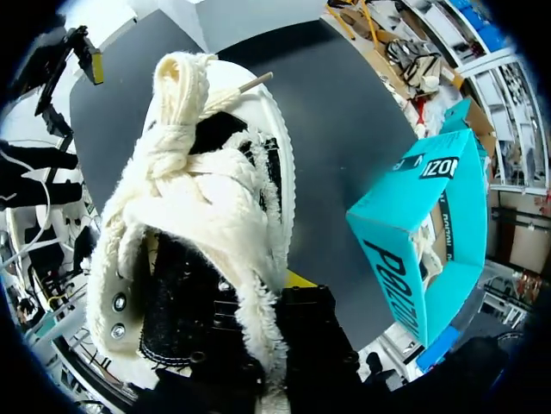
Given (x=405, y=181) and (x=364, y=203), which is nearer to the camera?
(x=405, y=181)

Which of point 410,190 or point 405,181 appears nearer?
point 410,190

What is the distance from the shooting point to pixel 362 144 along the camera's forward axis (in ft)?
0.971

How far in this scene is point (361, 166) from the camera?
0.299m

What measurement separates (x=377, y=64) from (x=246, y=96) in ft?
5.410

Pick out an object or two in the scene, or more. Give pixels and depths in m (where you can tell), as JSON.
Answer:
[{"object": "shoebox", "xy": [422, 242], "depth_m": 0.238}, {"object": "shoe", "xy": [199, 215]}]

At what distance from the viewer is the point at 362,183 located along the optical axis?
0.991 feet

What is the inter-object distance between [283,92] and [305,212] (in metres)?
0.210

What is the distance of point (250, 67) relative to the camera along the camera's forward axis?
260 mm

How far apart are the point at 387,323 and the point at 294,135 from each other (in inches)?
21.13

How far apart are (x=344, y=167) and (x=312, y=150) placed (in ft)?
0.215

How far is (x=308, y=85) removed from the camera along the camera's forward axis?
0.276m

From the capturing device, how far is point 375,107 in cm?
29.4

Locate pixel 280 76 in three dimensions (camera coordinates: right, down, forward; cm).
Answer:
(0.7, -23.0, 26.8)

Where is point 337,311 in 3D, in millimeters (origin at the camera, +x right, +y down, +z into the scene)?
(130, 229, 326)

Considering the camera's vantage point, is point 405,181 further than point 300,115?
No

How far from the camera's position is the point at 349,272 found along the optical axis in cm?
31.7

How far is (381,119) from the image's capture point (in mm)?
297
